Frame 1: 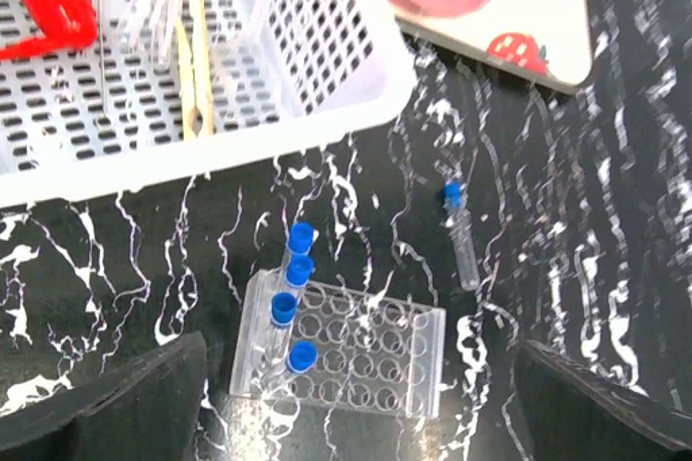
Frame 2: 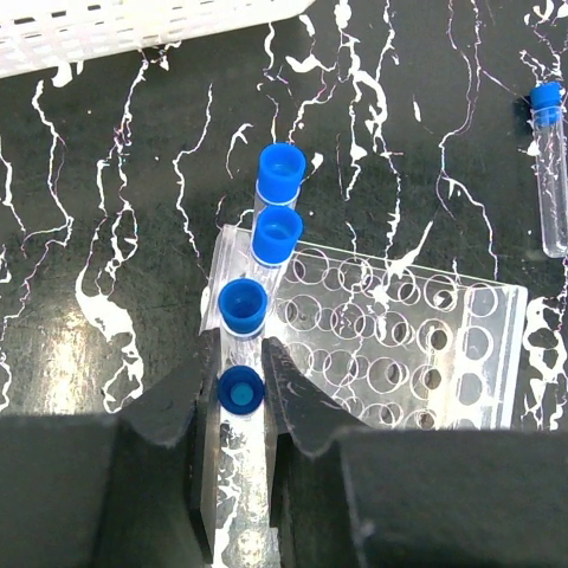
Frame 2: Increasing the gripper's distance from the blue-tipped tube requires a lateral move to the left.
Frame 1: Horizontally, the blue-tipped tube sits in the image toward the right.
